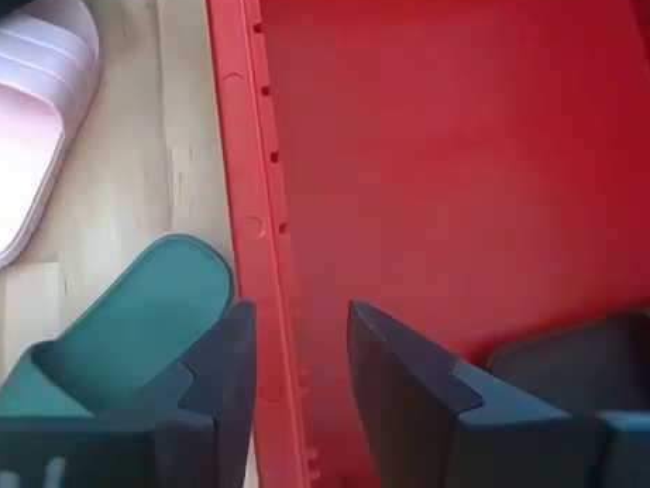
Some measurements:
Q: Is the pale pink slide at (16, 78) positioned less than 46 centimetres from the arm's fingertips? True or false?
A: true
